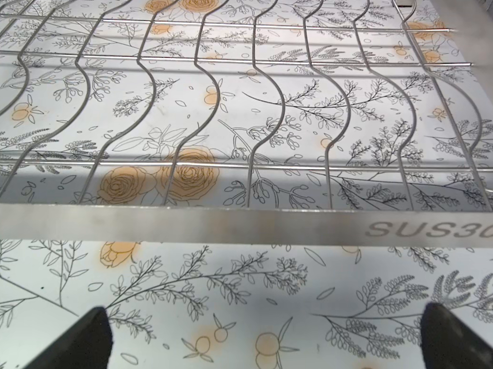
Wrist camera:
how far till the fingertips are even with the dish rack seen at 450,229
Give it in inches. 1.7 inches.
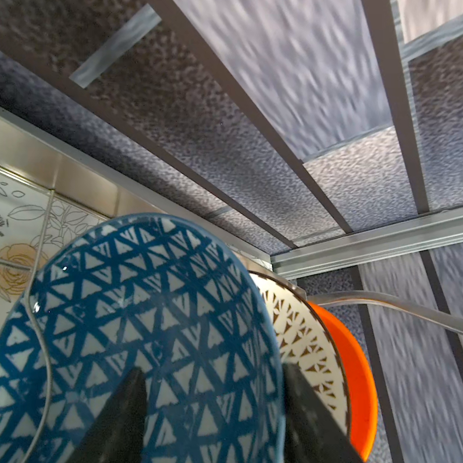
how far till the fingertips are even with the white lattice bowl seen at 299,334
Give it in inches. 2.5 inches.
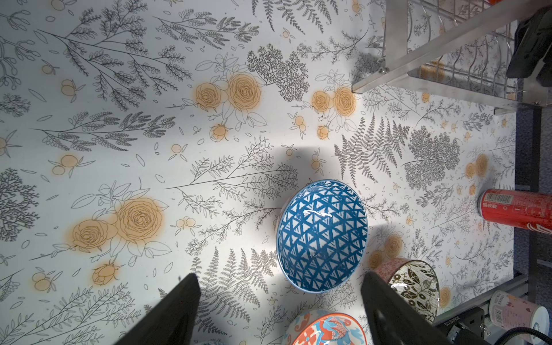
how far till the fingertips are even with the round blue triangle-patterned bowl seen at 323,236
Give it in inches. 5.3 inches.
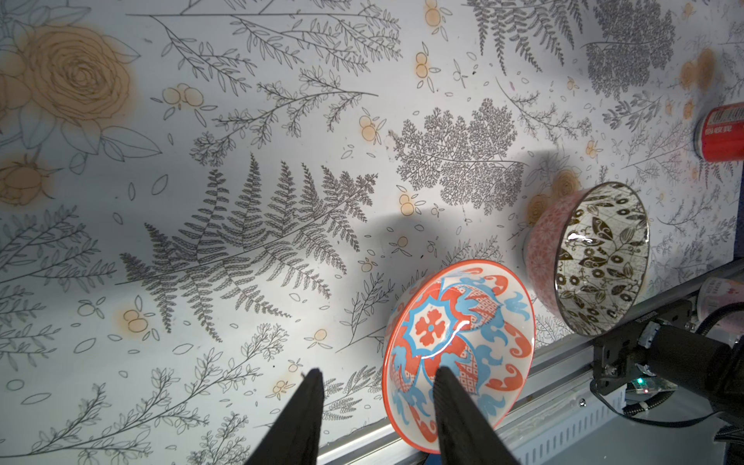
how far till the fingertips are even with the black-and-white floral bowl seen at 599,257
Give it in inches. 6.0 inches.
